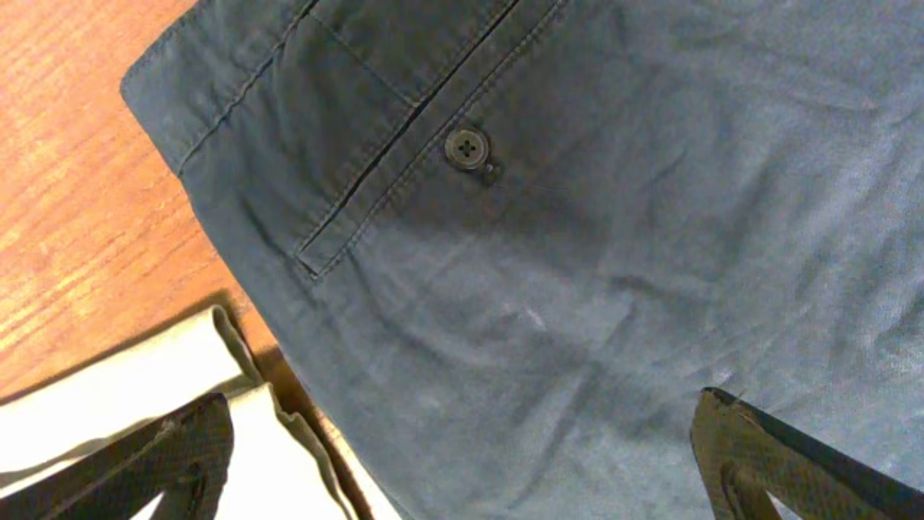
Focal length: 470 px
Q1. Follow the gripper's pointing line: does it get within 0.68 in of the button at (467,142)?
A1. nope

Q2. Distance from the jaw tips to the navy garment at (511,315) along the approach axis? No need to be exact.
A2. about 3 in

Q3. Is my end effector aligned on the navy garment at (511,315) inside 2 in?
A3. yep

Q4. Please tell me the depth of the button at (467,142) as seen from the camera. No need to be exact.
A4. about 6 in

